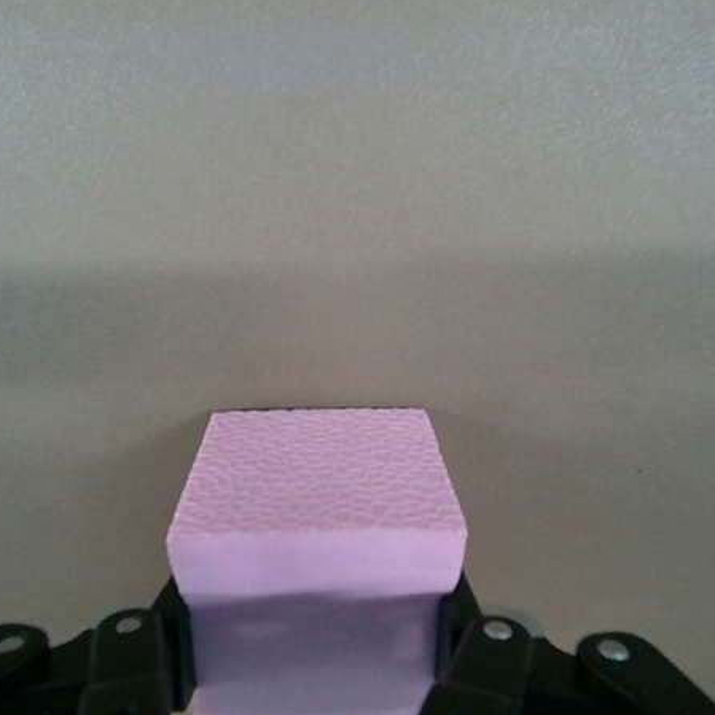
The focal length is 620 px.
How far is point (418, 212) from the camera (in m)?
0.160
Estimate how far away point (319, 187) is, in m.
0.158
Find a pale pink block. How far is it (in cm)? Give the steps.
Pixel: (317, 537)
Edge pixels: (172, 570), (459, 570)
Apparent span = 459 - 172 = 287 px
Physical span: about 5.5 cm
Distance from the camera = focal length * physical span / apparent span = 620 * 5.5 / 287 = 11.9 cm
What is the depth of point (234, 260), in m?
0.162
